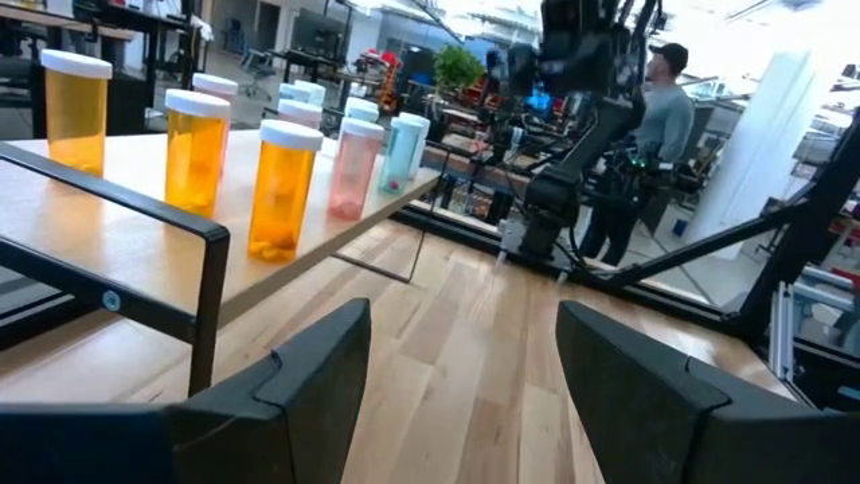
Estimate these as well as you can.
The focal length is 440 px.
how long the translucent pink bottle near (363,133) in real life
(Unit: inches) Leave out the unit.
2.5
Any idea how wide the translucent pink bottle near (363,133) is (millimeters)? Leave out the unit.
22
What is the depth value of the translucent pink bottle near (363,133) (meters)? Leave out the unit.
0.259
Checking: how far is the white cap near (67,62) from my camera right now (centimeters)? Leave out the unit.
19.8
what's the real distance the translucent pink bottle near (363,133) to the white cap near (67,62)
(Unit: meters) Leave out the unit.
0.142
